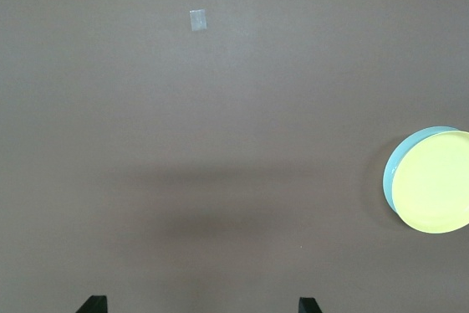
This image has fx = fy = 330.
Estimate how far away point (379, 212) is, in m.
0.606
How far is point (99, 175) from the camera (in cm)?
57.9
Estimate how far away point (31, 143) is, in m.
0.563
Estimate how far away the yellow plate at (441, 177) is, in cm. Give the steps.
Physical size ≈ 18.3 cm
Edges: (440, 133), (440, 232)
Size in pixels = 232 - 133 = 99 px
Distance = focal length × physical size / size in pixels = 330 × 18.3 / 99 = 61.0 cm
